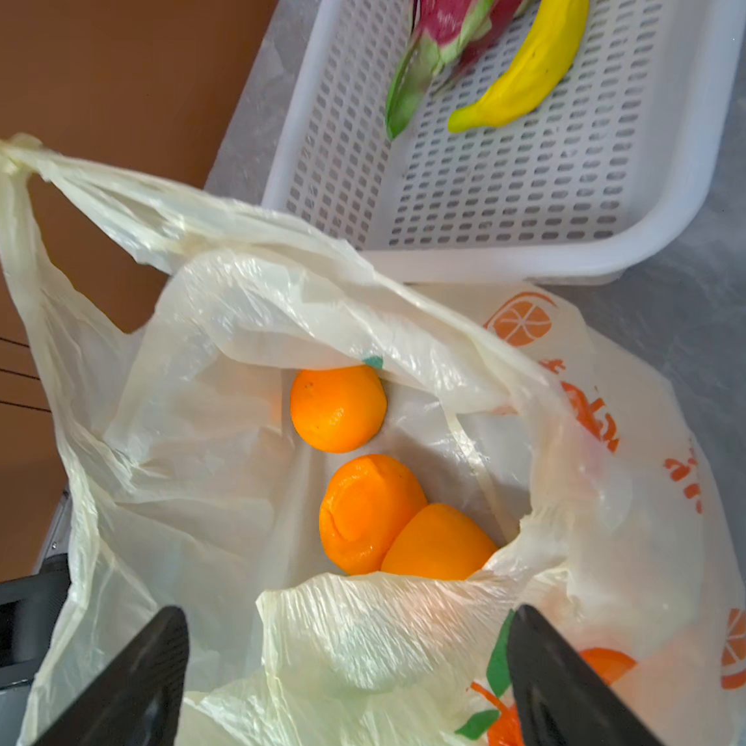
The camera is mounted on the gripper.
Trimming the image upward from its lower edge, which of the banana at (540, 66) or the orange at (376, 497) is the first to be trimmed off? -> the orange
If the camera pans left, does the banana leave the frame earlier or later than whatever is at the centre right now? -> earlier
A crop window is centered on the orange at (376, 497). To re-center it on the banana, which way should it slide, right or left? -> right
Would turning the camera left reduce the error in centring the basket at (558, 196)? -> no
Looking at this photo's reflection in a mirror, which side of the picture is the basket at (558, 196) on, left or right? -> left
